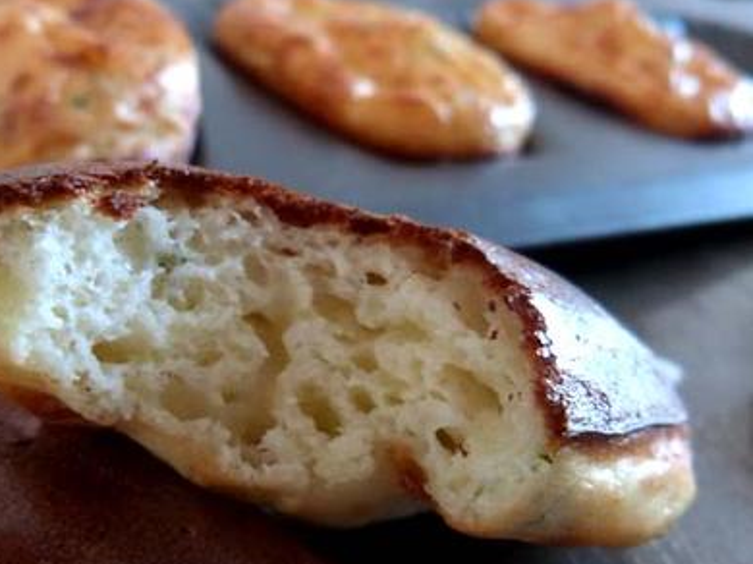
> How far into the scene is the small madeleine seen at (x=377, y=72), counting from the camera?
around 29.4 centimeters
